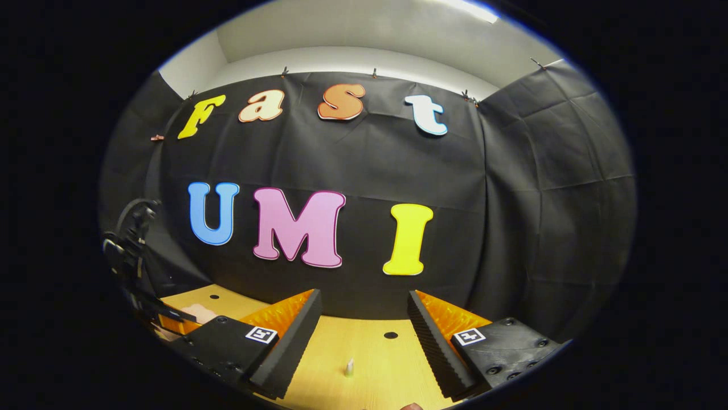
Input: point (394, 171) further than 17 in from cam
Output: Yes
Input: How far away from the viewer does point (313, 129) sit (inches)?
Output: 25.7 in.
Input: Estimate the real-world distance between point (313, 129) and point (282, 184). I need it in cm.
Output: Best guess: 27.5 cm.
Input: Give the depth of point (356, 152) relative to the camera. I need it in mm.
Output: It's about 656 mm away.
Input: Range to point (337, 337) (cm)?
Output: 52.0 cm or so.
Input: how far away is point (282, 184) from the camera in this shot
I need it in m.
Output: Around 0.626 m.
